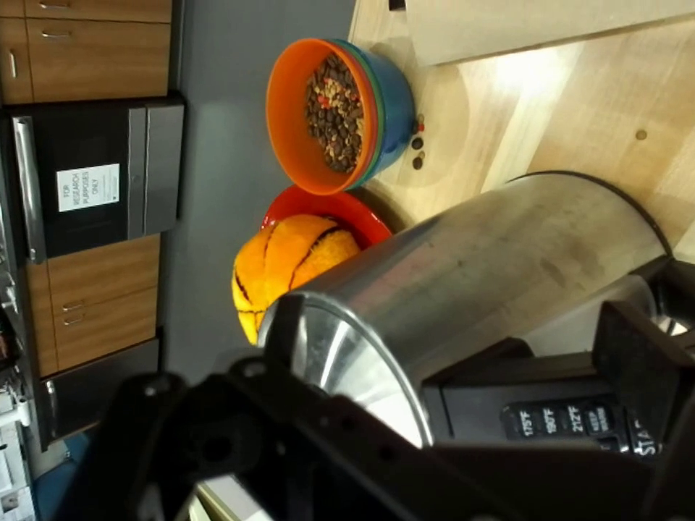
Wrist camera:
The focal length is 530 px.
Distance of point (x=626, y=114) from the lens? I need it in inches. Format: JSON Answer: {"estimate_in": 13}
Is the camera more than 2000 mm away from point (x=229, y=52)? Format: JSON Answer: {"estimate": true}
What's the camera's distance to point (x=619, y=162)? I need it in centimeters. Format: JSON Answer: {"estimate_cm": 34}
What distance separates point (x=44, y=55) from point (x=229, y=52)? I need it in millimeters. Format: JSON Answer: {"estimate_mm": 844}
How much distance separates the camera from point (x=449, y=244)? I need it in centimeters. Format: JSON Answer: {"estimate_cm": 26}
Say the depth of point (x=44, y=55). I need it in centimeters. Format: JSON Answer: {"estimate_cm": 249}
